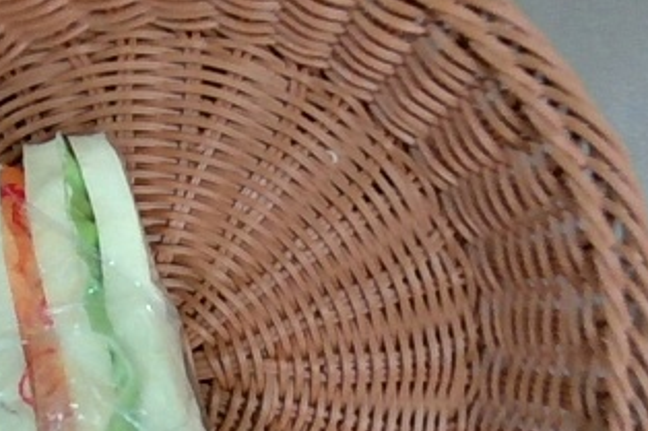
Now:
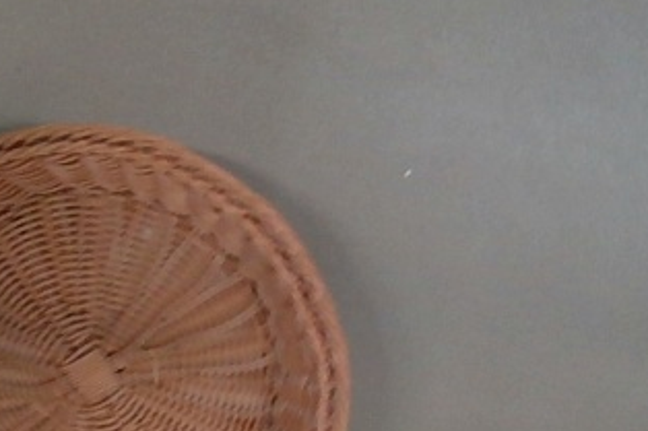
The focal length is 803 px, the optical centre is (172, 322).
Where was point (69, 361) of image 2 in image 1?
hidden
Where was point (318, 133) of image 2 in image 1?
out of view
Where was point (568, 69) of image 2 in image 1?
out of view
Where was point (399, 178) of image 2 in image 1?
out of view
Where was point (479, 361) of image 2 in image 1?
out of view
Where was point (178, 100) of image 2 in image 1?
out of view
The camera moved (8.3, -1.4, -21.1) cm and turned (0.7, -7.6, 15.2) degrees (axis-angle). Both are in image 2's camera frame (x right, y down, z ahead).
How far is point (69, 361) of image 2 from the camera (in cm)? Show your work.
In image 1: hidden, so can't triangulate
Depth by eye ≈ 48.2 cm
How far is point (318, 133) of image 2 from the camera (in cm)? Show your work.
In image 1: out of view, so can't triangulate
Depth by eye ≈ 44.5 cm
